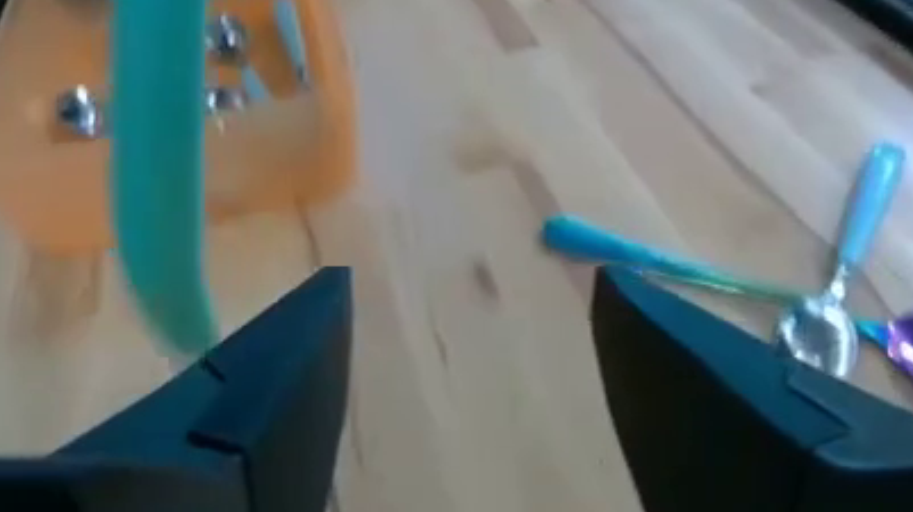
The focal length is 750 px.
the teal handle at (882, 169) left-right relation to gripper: Right
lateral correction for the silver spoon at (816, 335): Right 14 centimetres
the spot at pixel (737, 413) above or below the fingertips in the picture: Below
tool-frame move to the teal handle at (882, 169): Right 20 centimetres / down 6 centimetres / forward 22 centimetres
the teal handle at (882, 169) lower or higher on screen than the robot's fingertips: Higher
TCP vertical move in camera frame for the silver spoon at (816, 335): Down
